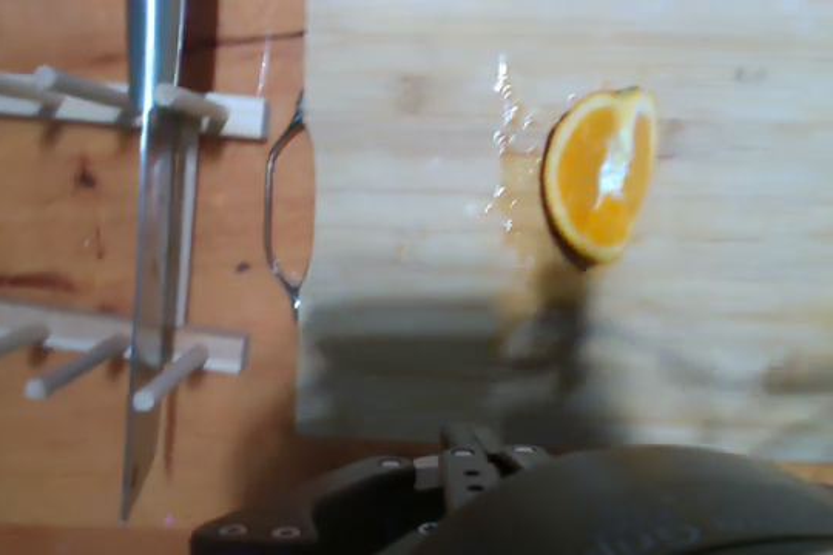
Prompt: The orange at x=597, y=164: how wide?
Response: 4.8 centimetres

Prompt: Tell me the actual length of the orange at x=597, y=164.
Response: 7.4 centimetres

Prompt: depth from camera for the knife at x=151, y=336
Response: 32.5 centimetres

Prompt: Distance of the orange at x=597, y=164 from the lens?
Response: 31.9 centimetres

